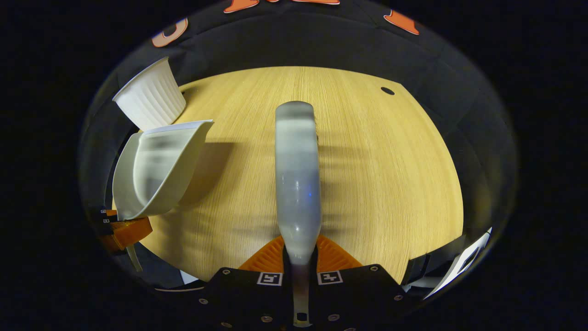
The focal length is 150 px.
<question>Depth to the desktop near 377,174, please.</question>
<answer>18.9 cm</answer>
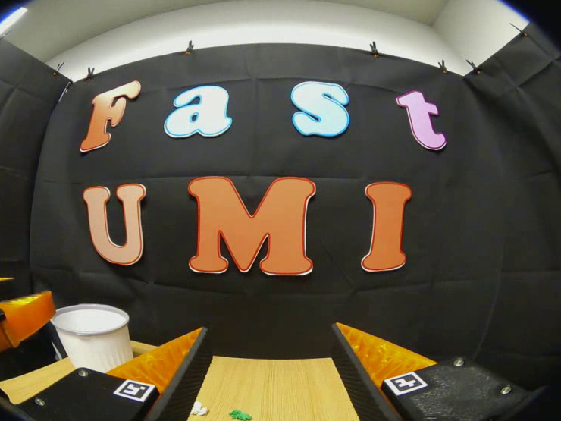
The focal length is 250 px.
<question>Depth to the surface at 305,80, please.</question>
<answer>61.8 cm</answer>
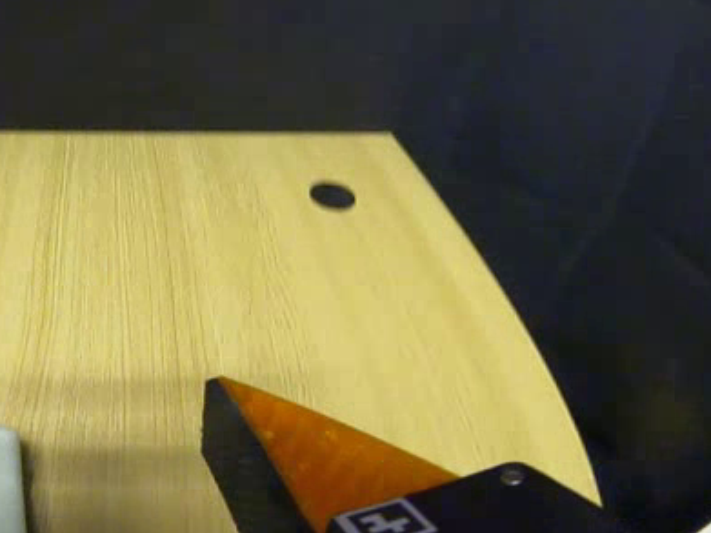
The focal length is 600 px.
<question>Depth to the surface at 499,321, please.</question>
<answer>50.6 cm</answer>
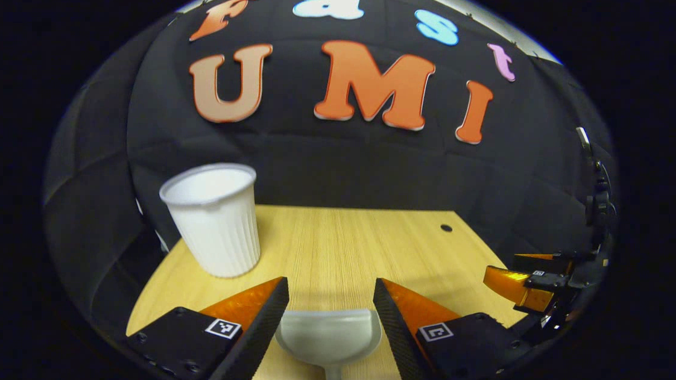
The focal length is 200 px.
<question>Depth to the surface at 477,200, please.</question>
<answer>58.5 cm</answer>
